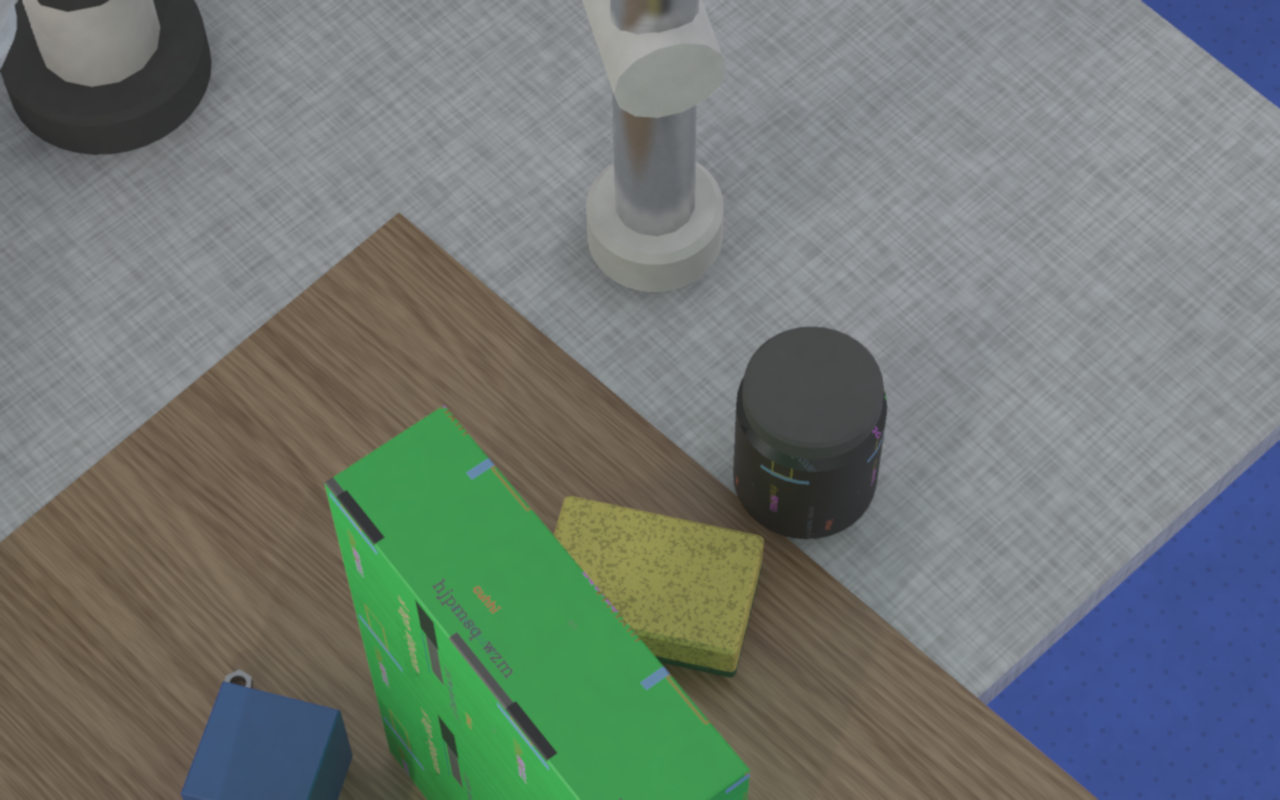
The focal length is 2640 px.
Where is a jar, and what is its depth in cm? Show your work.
Location: (809, 432)
Endpoints: (735, 428), (883, 437)
Span in the image = √((883 - 735)² + (437 - 428)²) = 148 px
True span ≈ 7.1 cm
Depth = focal length · true span / span in the image = 2640 · 7.1 / 148 = 126.6 cm
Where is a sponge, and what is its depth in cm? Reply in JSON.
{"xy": [669, 579], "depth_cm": 128.5}
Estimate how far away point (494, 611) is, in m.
1.004
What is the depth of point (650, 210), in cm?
135.9
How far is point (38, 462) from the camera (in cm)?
135.6
